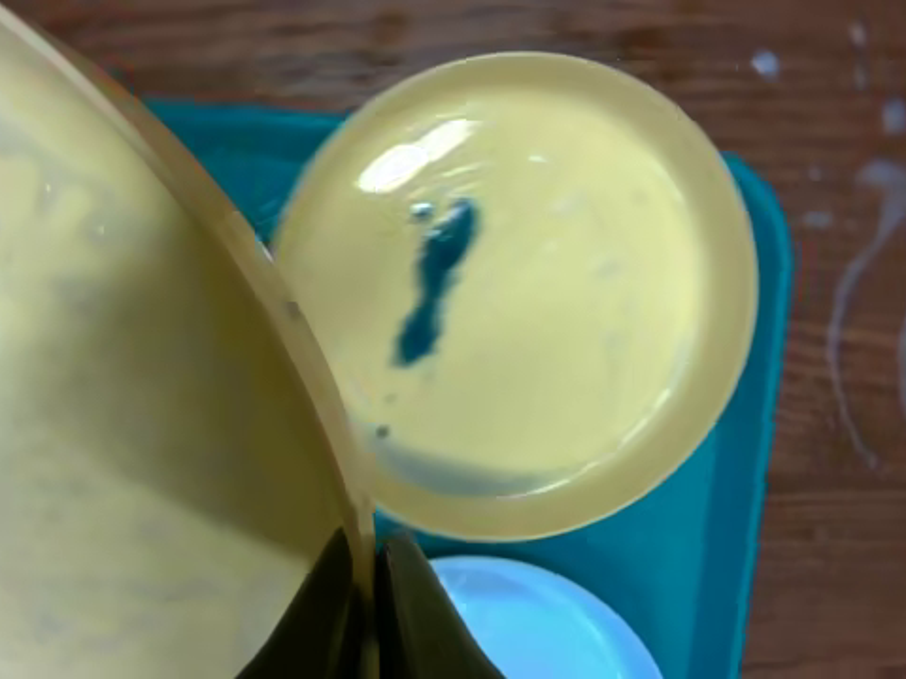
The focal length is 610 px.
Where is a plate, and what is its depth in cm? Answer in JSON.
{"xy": [516, 255], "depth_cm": 24.6}
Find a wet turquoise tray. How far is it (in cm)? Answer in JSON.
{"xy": [663, 559], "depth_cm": 27.4}
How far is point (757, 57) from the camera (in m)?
0.26
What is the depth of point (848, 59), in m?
0.26
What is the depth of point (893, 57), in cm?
26.2
